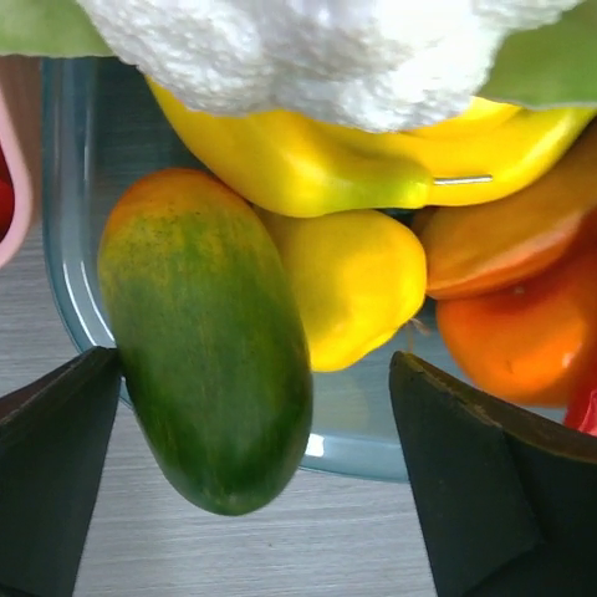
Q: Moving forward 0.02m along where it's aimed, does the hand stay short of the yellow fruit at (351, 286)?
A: Yep
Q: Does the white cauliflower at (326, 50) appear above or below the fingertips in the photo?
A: Above
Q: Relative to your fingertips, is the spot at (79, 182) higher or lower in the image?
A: Higher
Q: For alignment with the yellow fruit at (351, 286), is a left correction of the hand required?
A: Nope
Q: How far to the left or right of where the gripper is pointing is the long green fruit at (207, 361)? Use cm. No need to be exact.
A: Left 1cm
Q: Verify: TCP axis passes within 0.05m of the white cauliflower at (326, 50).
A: Nope
